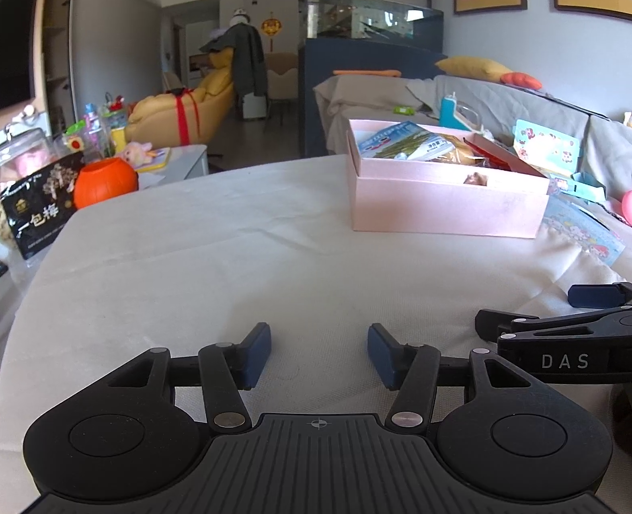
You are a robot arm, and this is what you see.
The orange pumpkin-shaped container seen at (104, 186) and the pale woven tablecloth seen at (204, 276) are 17.6 in apart.
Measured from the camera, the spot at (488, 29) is 46.1 in away.
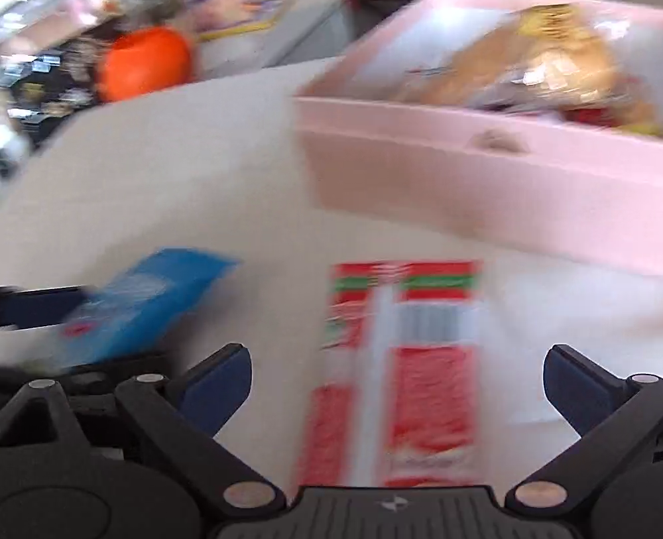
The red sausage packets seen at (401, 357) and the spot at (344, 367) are 0.9 in apart.
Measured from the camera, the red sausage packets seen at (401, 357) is 7.6 in away.
